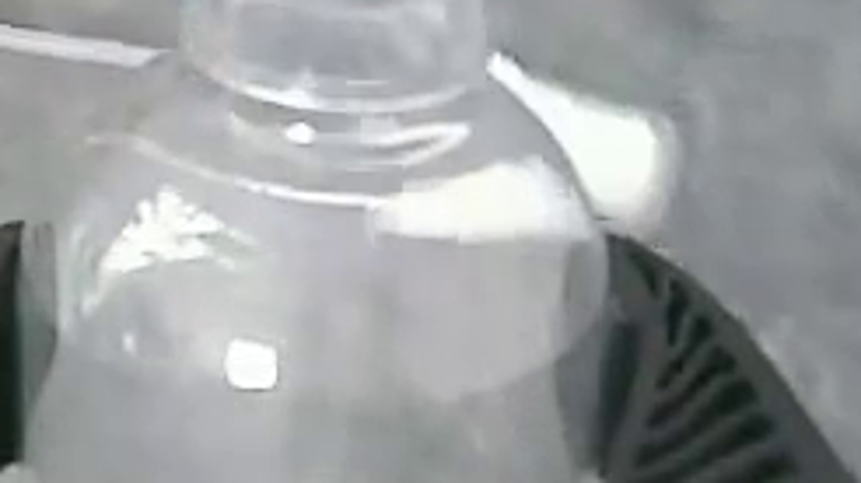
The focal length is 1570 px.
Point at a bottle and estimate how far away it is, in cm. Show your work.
Location: (316, 278)
Edge pixels: (26, 343), (600, 343)
Size in pixels = 600 - 26 = 574 px
True size ≈ 4.5 cm
Distance = focal length · true size / size in pixels = 1570 · 4.5 / 574 = 12.3 cm
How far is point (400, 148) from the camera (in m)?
0.128
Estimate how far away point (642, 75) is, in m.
0.242
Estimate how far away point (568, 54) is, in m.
0.243
